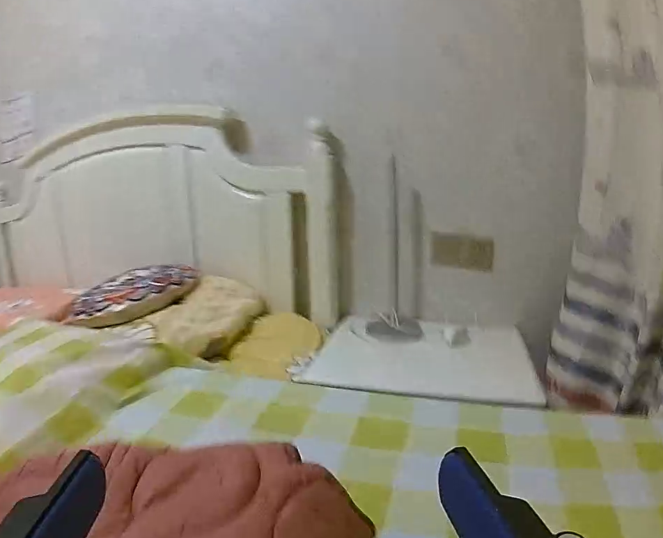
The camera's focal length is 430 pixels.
Prompt: Point (504, 518) — depth? [m] Reply in plain English.
Response: Approximately 0.08 m.

Prompt: Point (19, 38) — depth? [m] Reply in plain English.
Response: Approximately 1.43 m.

Prompt: Point (357, 271) — depth? [m] Reply in plain English.
Response: Approximately 1.26 m.

Prompt: Point (353, 193) — depth? [m] Reply in plain English.
Response: Approximately 1.22 m.

Prompt: Point (271, 140) — depth? [m] Reply in plain English.
Response: Approximately 1.24 m.

Prompt: Point (217, 262) — depth? [m] Reply in plain English.
Response: Approximately 1.33 m.

